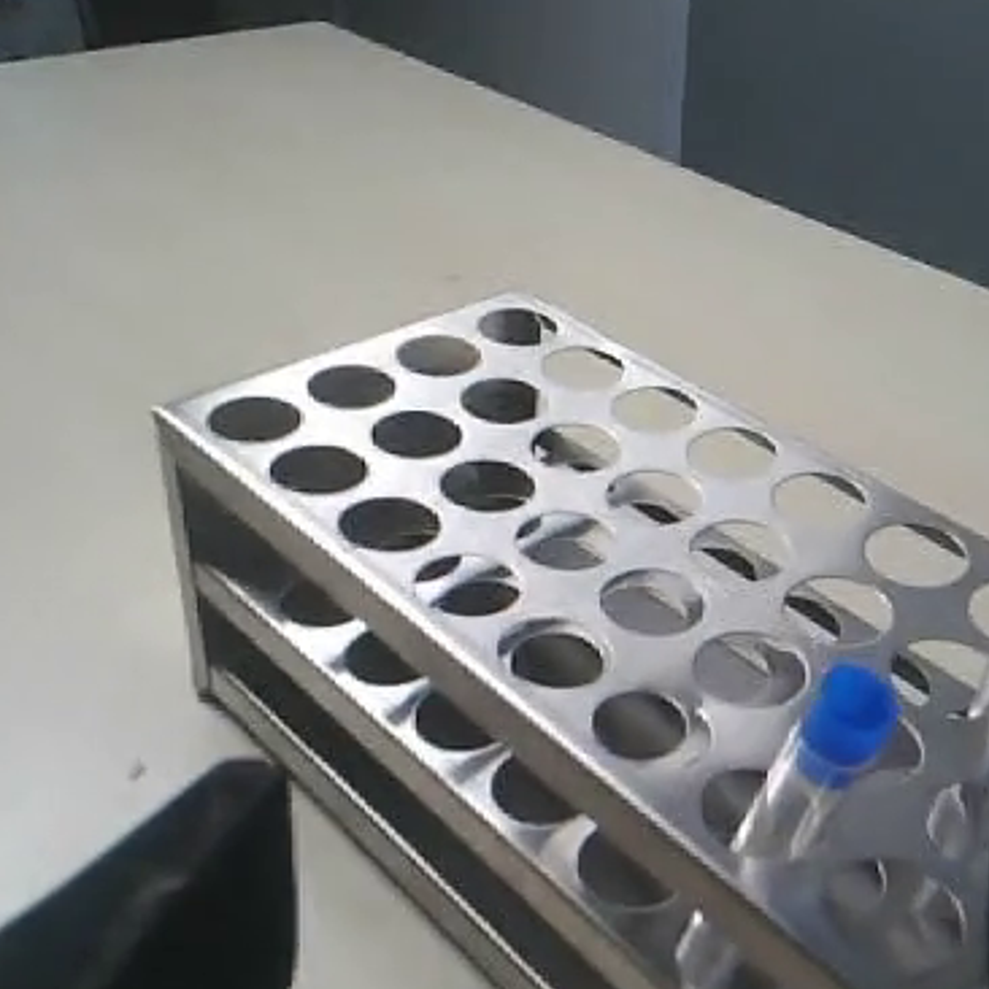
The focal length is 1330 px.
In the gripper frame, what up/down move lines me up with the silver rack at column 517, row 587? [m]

0.037 meters down.

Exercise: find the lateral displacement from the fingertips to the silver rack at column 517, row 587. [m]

0.025 meters left.

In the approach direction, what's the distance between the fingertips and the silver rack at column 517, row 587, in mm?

140 millimeters.

